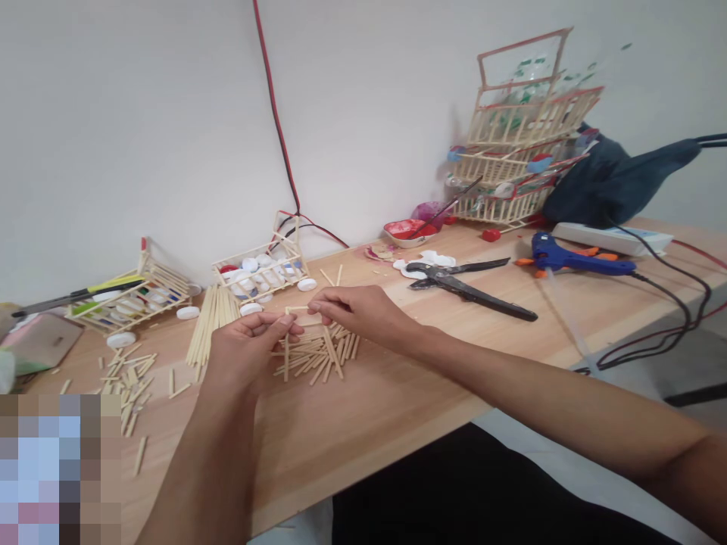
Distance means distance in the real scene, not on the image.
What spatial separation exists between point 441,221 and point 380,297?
36.9 cm

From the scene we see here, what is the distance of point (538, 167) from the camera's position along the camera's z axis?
1.227 feet

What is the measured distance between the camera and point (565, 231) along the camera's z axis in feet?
1.575

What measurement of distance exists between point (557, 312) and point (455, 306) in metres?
0.123

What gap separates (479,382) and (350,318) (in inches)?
5.48

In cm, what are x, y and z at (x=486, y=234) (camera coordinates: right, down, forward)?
(23.2, -9.6, 49.7)

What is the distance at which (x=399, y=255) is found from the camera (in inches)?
19.08

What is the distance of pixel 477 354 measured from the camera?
238 millimetres

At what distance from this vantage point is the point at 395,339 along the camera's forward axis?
9.43 inches

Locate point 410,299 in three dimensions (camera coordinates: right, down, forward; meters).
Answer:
(0.070, 0.055, 0.385)

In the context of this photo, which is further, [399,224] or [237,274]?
[399,224]

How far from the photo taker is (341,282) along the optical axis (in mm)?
418

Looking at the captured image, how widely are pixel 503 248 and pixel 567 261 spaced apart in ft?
0.361

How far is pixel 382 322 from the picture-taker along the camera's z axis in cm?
24.0

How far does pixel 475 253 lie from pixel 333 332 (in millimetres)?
331

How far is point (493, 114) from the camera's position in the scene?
39.7cm

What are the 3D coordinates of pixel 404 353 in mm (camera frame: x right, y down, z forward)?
(39, 104, 241)

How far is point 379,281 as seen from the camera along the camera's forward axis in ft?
1.377

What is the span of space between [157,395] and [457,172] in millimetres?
658

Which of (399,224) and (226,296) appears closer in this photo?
(226,296)
